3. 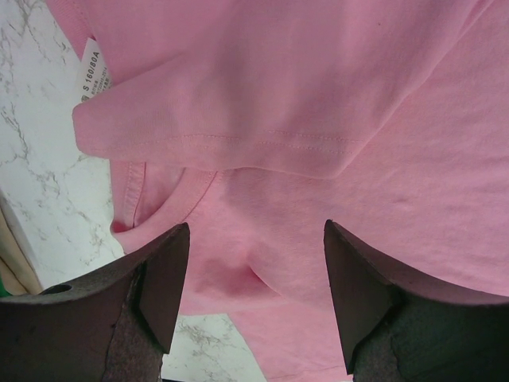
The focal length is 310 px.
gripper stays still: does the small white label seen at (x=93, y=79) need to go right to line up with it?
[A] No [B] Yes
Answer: B
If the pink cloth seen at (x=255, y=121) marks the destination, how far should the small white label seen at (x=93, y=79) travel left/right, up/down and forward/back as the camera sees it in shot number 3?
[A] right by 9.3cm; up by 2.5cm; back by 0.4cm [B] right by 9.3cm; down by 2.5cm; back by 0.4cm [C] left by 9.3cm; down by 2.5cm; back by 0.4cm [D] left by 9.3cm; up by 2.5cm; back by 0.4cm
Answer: B
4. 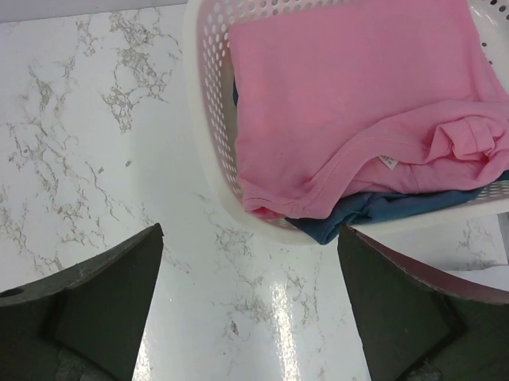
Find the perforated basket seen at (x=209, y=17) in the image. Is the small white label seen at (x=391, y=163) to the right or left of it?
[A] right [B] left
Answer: A
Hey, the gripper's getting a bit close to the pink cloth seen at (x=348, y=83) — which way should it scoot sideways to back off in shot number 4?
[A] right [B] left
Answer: B
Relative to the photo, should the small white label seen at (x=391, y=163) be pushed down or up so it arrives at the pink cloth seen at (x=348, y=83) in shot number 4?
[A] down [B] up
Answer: B
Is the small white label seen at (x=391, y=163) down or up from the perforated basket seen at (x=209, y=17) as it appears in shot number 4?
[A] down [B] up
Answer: A
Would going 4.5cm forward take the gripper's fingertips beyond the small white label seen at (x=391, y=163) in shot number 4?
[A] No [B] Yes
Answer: A
